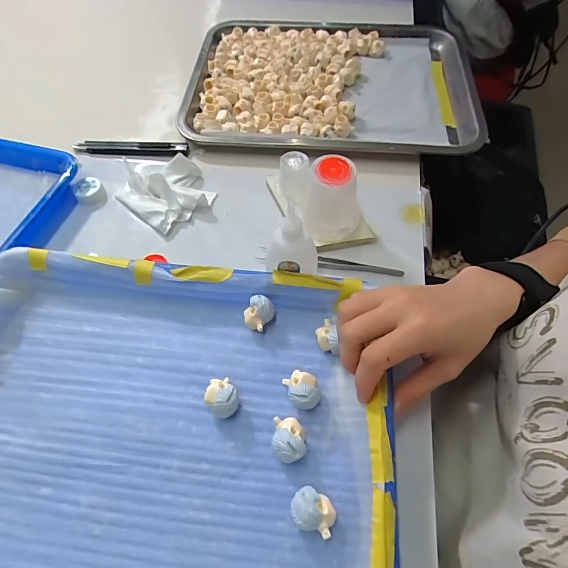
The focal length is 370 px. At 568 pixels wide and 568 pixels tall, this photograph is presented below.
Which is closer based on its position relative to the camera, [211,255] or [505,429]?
[505,429]

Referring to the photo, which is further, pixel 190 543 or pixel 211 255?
pixel 211 255

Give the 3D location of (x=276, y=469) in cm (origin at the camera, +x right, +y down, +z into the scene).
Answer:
(-0.5, 13.0, 26.1)

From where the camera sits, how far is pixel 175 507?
0.820ft

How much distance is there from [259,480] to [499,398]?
0.616 feet

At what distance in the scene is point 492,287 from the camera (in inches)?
10.74

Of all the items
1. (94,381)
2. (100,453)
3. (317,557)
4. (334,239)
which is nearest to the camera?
(317,557)

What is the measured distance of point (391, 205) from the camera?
38.7 cm

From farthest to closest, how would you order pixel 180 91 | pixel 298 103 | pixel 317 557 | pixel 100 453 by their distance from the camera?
pixel 180 91, pixel 298 103, pixel 100 453, pixel 317 557

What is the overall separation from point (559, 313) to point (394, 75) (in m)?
0.392

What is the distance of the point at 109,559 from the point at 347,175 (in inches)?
12.59

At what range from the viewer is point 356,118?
0.449 metres

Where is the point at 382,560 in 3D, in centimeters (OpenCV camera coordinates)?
(5.7, 15.9, 21.4)

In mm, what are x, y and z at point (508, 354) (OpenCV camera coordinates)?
(167, 53, 277)

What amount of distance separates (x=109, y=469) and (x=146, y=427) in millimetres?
35

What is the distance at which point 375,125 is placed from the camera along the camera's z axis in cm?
44.6

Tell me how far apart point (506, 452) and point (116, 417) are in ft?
0.933

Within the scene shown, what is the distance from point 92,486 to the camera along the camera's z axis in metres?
0.256

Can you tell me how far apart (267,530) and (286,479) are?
32 mm

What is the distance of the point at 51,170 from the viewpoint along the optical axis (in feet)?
1.307

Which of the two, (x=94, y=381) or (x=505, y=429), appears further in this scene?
(x=94, y=381)

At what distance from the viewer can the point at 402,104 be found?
0.471m

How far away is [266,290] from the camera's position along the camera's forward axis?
0.313 meters
